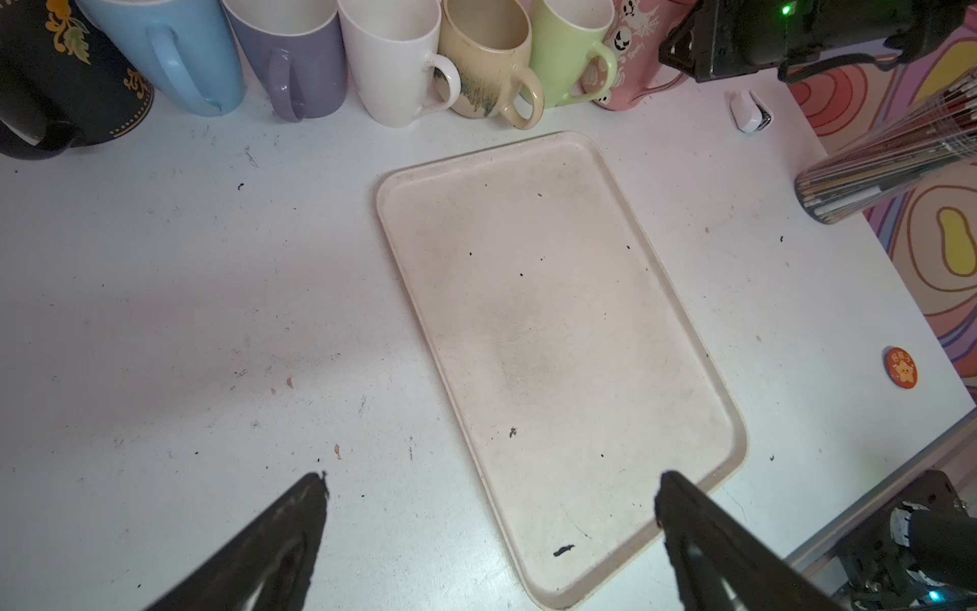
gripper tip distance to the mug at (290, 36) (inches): 13.0
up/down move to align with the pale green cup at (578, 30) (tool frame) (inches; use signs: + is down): -6.1
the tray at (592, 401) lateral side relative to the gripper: right
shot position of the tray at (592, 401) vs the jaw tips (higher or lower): higher
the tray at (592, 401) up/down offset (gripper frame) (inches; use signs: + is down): 5.6
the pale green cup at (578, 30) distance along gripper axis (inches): 13.1
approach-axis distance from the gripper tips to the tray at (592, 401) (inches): 7.5
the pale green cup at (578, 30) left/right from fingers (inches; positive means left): -3.4
